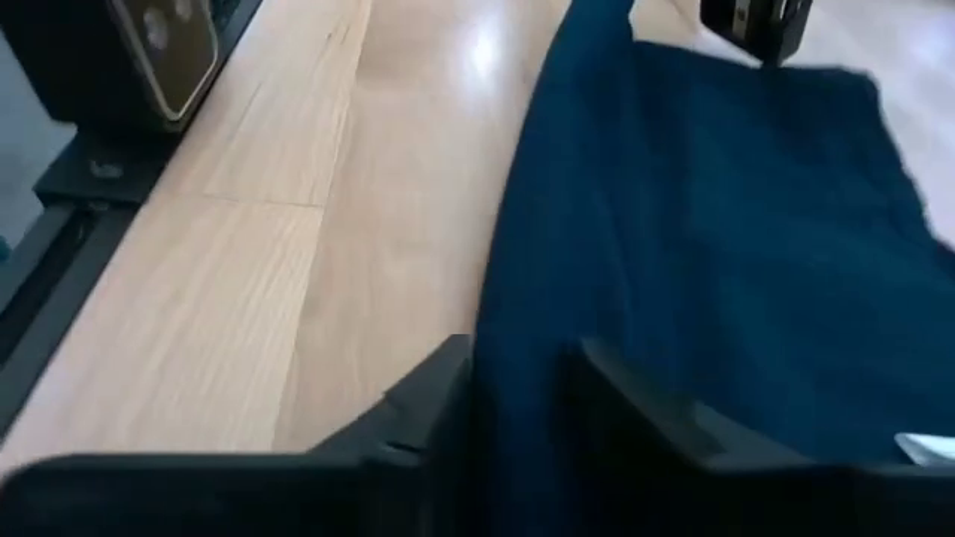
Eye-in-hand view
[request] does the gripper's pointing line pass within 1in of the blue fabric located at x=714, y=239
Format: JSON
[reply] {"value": false}
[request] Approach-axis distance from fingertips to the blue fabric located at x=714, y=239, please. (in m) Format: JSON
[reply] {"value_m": 0.048}
